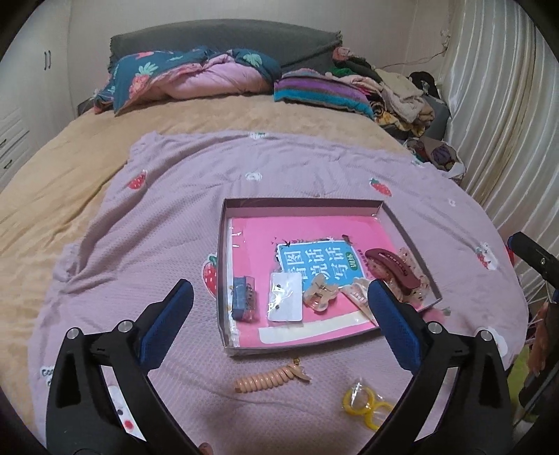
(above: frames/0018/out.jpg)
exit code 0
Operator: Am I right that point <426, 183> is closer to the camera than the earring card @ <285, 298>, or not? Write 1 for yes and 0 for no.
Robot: 0
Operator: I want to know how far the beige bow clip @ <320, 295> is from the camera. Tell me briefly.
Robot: About 24.7 centimeters from the camera.
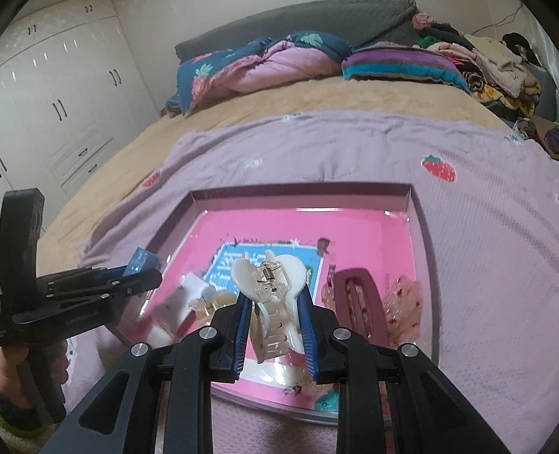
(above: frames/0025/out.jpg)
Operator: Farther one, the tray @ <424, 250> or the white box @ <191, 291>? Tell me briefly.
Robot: Probably the white box.
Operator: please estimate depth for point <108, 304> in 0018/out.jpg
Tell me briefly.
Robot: 20.6 centimeters from the camera.
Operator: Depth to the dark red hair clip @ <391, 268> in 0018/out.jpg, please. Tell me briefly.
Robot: Approximately 27.7 centimeters.
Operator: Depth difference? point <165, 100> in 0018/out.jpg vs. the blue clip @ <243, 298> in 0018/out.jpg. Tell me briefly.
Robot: 71.6 centimeters behind.
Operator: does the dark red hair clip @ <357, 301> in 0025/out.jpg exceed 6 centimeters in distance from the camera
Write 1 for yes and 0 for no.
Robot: 1
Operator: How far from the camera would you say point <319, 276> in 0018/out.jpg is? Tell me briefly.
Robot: 26.1 centimeters from the camera.
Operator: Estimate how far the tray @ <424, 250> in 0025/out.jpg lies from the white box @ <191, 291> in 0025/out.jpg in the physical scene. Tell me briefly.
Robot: About 22.9 centimeters, straight-line.
